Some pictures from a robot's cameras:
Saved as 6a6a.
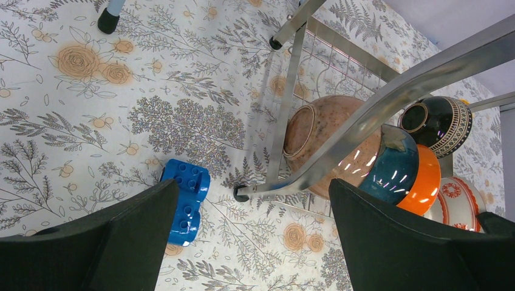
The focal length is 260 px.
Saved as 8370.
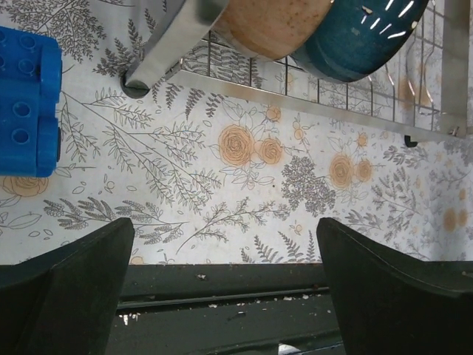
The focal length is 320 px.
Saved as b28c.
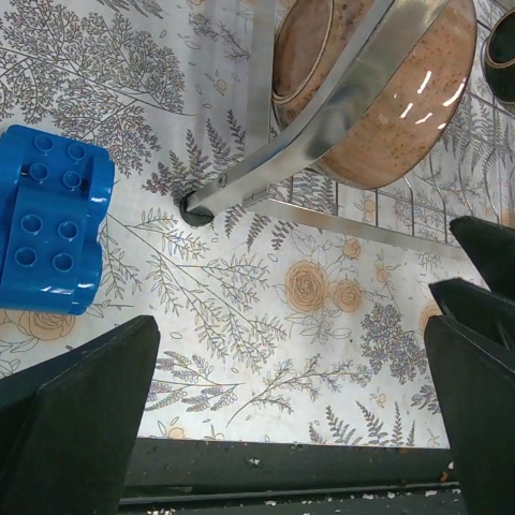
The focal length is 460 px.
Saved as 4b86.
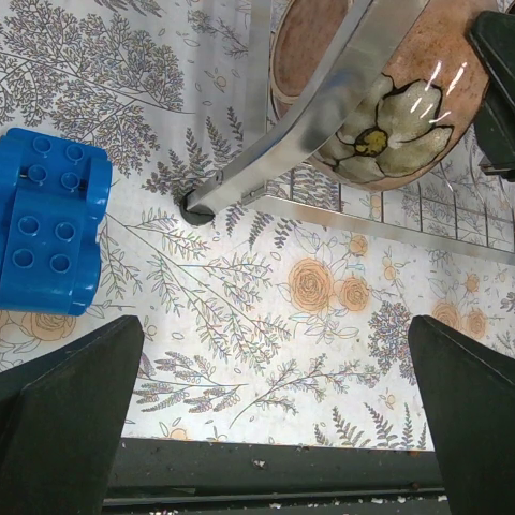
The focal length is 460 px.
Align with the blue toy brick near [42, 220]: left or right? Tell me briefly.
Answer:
I'm going with left.
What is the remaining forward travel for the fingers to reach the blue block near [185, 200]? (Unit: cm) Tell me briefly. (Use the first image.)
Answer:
That'd be 6.5 cm.
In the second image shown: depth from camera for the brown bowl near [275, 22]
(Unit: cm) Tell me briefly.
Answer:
Depth: 18.0 cm.
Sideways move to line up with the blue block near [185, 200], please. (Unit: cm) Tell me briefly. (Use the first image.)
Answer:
About 8.2 cm to the left, I think.
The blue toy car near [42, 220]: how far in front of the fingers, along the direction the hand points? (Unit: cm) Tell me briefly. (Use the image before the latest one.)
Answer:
7.6 cm ahead.
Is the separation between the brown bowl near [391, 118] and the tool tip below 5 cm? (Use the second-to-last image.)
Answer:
No
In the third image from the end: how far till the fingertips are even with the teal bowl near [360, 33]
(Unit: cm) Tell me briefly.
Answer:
12.9 cm from the fingertips.
